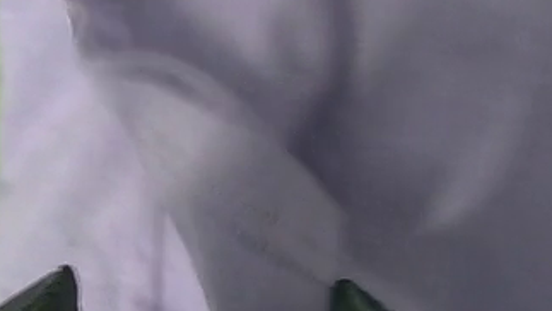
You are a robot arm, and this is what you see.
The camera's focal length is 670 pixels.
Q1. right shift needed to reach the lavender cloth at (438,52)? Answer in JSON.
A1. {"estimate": true}

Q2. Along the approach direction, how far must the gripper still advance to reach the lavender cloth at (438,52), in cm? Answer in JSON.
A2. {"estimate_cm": 3.7}

